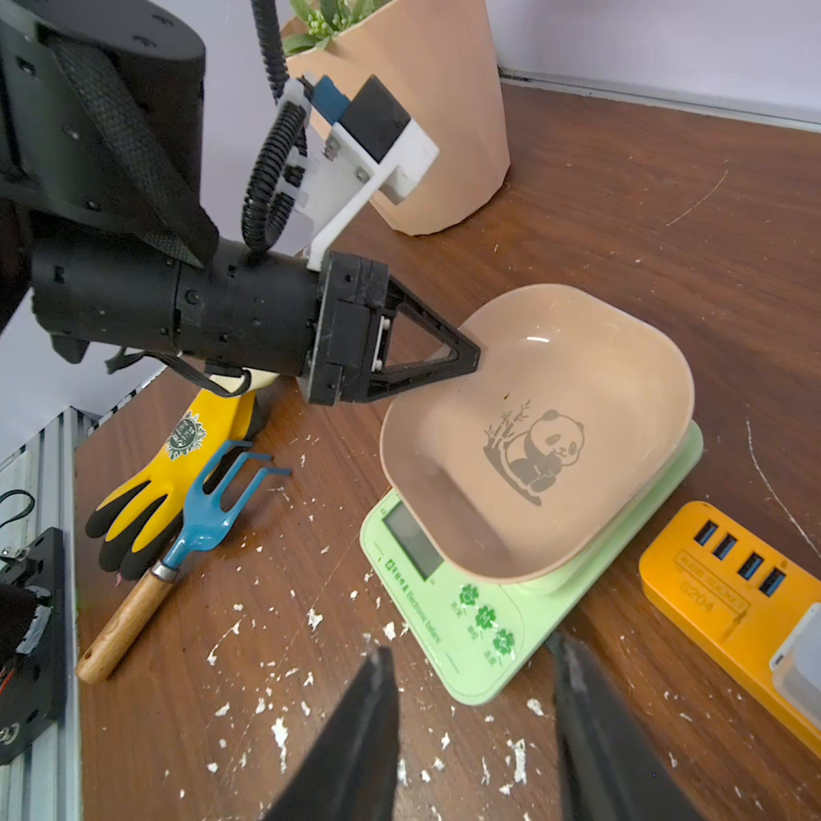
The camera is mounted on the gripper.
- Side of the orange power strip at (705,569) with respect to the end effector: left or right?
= right
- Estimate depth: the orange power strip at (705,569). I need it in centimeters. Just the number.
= 21.1
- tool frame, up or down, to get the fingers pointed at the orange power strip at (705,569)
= down
